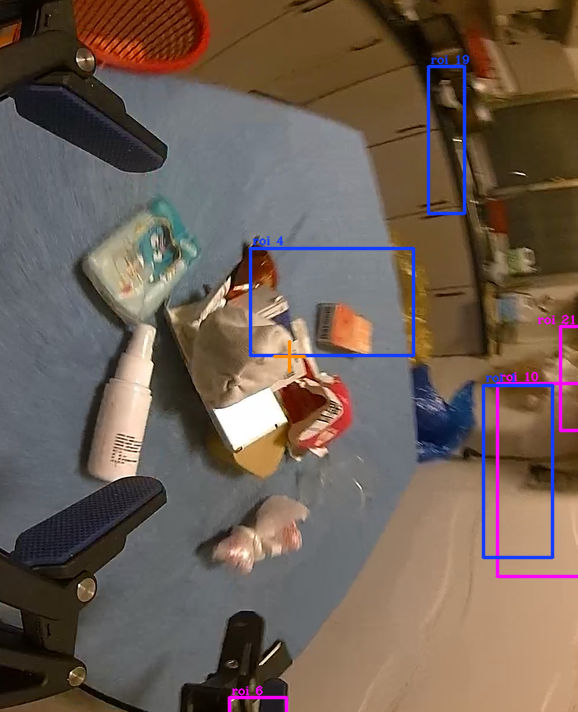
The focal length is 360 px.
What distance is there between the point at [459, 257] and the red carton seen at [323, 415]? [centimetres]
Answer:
I get 147.2 cm.
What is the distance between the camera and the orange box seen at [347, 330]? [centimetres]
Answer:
I'd say 41.6 cm.
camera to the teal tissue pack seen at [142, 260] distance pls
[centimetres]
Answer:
20.2 cm from the camera.
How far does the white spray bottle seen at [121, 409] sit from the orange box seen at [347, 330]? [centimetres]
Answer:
It comes to 28.6 cm.
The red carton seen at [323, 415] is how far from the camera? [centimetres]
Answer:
About 29.7 cm.
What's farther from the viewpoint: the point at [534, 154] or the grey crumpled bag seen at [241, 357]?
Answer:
The point at [534, 154] is further.
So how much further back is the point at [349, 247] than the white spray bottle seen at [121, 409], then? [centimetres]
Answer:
By about 28.6 cm.
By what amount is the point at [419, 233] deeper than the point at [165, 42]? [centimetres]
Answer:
Depth difference is 127.0 cm.
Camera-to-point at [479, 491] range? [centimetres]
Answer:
Depth: 76.8 cm.
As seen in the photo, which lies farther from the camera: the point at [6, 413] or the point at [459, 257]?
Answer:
The point at [459, 257] is farther.
